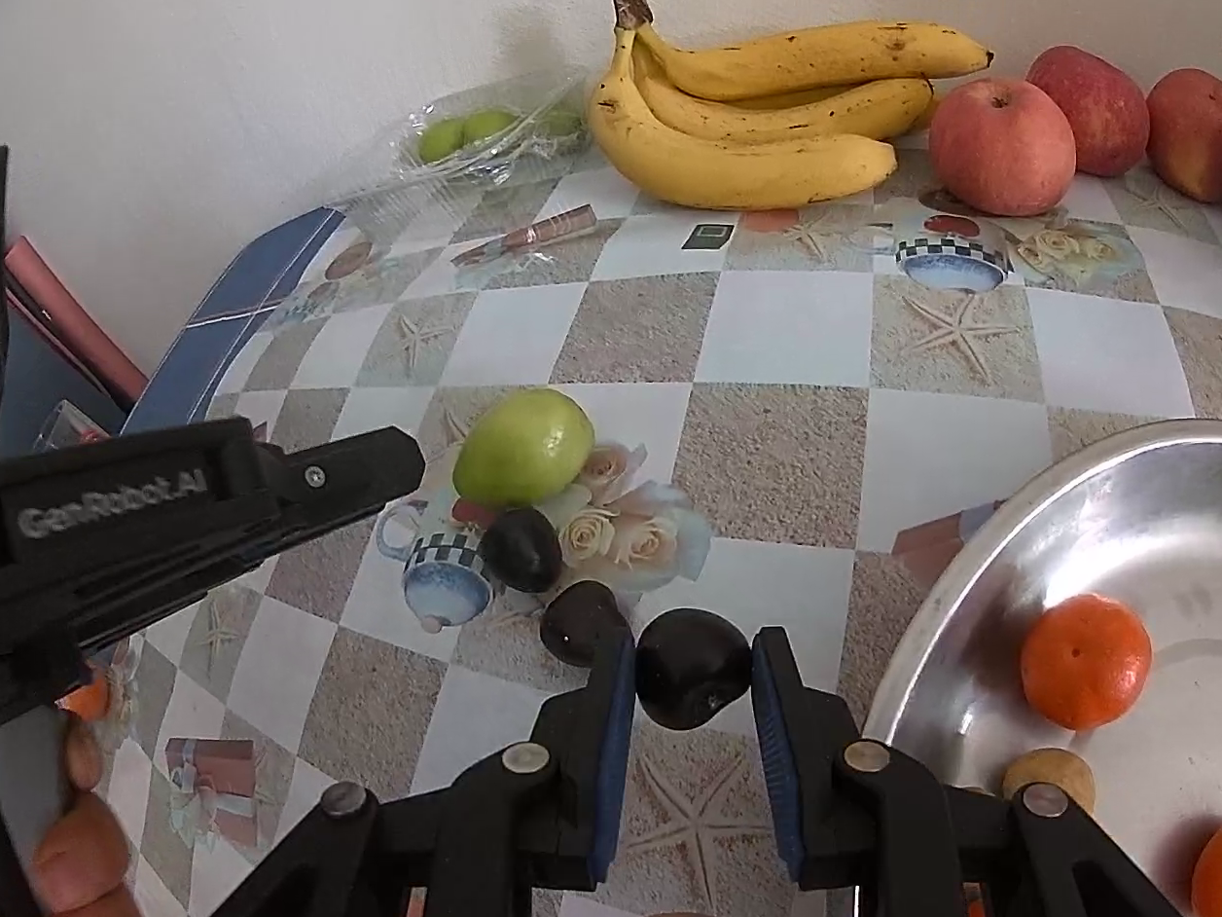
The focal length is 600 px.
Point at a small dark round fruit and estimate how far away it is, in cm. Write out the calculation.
Location: (691, 655)
Endpoints: (693, 608), (693, 728)
Apparent size = 728 - 608 = 120 px
Physical size ≈ 2.5 cm
Distance = focal length * physical size / apparent size = 600 * 2.5 / 120 = 12.5 cm
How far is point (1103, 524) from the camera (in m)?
0.146
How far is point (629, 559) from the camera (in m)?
0.202
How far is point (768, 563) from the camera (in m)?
0.189
